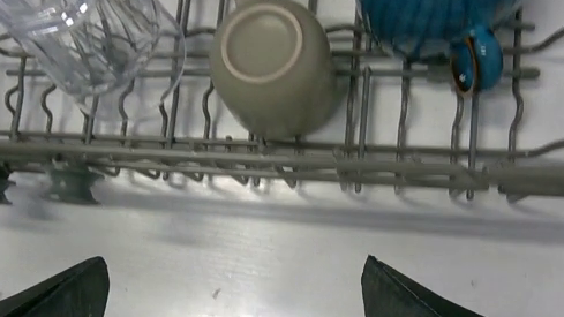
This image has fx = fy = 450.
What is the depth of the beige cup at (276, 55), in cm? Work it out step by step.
True size ≈ 6.3 cm
Endpoints: (236, 118), (306, 10)
Size in pixels = sqrt((306 - 236)^2 + (118 - 10)^2) = 129 px
Depth = focal length * true size / size in pixels = 450 * 6.3 / 129 = 22.0 cm
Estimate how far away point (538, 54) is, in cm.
24.3
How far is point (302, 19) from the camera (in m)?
0.215
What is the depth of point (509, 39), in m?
0.245
